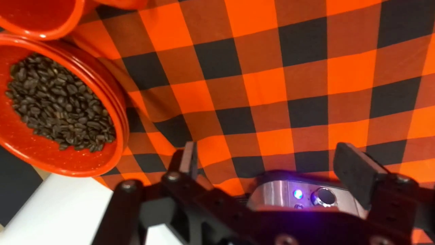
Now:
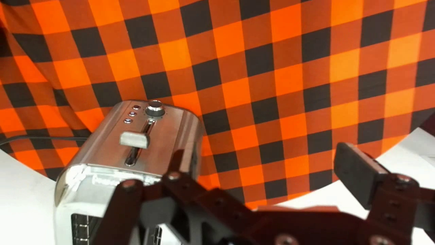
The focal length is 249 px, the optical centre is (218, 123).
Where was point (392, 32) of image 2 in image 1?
out of view
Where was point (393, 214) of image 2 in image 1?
on the gripper
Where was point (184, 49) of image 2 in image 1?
[361, 131]
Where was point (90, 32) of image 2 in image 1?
[240, 112]
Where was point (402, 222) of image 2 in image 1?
on the gripper
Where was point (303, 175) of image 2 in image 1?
out of view
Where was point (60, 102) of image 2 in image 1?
hidden
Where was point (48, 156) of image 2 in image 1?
hidden
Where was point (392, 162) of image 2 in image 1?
out of view
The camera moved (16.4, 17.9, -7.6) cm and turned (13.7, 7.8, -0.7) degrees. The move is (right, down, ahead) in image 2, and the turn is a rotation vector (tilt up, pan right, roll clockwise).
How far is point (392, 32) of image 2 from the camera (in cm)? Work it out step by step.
Same point in image 1: out of view, so can't triangulate
Depth ≈ 33.9 cm
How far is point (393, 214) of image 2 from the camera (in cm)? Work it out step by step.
Same point in image 1: it moves with the camera, so can't triangulate
Depth ≈ 8.7 cm
